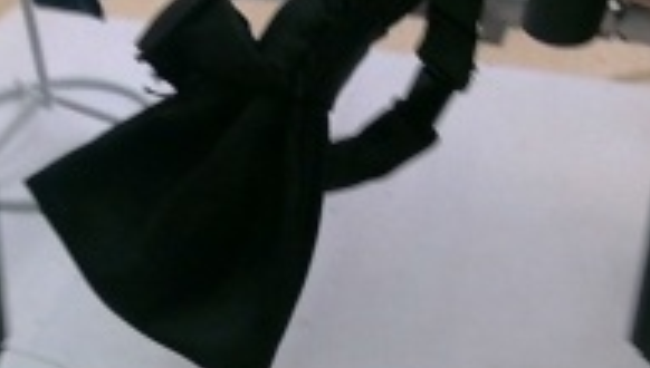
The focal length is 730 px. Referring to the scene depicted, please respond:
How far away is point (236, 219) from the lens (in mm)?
151

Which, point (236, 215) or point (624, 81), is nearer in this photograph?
point (236, 215)

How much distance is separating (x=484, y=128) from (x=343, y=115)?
0.087 meters

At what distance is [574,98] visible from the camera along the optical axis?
499 millimetres

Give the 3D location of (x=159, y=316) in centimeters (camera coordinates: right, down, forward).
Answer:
(-3.6, 2.9, 15.6)

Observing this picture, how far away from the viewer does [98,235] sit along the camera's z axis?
5.95 inches

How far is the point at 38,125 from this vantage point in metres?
0.436

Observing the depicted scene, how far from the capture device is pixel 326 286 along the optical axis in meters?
0.342

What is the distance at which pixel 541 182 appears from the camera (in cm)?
42.0

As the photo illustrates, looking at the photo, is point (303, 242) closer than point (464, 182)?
Yes

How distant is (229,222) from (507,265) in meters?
0.238

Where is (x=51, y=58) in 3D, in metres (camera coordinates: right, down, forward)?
(-0.198, -0.091, 0.505)

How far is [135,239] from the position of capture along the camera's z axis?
0.496ft

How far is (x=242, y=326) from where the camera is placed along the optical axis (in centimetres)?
15.6

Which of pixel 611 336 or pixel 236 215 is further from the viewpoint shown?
pixel 611 336

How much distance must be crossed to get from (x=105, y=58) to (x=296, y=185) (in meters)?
0.400

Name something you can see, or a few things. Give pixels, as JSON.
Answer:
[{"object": "black bow tie", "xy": [212, 192]}]

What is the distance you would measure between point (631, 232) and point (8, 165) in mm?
339
